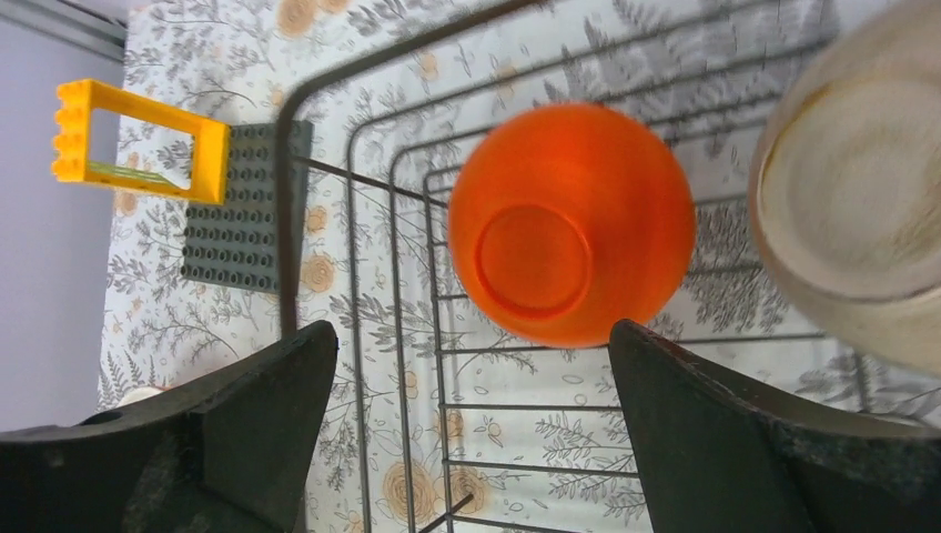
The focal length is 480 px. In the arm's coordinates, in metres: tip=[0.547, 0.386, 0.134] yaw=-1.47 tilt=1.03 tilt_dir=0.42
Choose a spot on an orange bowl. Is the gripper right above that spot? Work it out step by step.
Orange bowl: at (573, 211)
Going straight down, the gripper lands at: (525, 326)
Gap right in the image ≈ 0.023 m
Gap up in the image ≈ 0.041 m
Image right, in the arm's axes = (cos(yaw), sin(yaw)) = (cos(-1.47), sin(-1.47)) = (0.101, -0.995)
Image up, in the arm's axes = (-sin(yaw), cos(yaw)) = (0.995, 0.101)
Move = gap right × image right + gap up × image up = 0.023 × (0.101, -0.995) + 0.041 × (0.995, 0.101) = (0.043, -0.019) m
New position = tip + move = (0.547, 0.386) + (0.043, -0.019) = (0.590, 0.367) m
Length of the move = √(0.043² + (-0.019)²) = 0.047 m
Lined up (within 0.02 m)? 0.047 ≥ 0.02, so no
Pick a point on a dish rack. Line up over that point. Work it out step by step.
Dish rack: at (714, 119)
Going straight down, the gripper lands at: (525, 326)
Gap right in the image ≈ 0.069 m
Gap up in the image ≈ 0.098 m
Image right, in the arm's axes = (cos(yaw), sin(yaw)) = (cos(-1.47), sin(-1.47)) = (0.101, -0.995)
Image up, in the arm's axes = (-sin(yaw), cos(yaw)) = (0.995, 0.101)
Move = gap right × image right + gap up × image up = 0.069 × (0.101, -0.995) + 0.098 × (0.995, 0.101) = (0.104, -0.059) m
New position = tip + move = (0.547, 0.386) + (0.104, -0.059) = (0.651, 0.327) m
Length of the move = √(0.104² + (-0.059)²) = 0.120 m
Lined up before moving (within 0.02 m)? 0.120 ≥ 0.02, so no
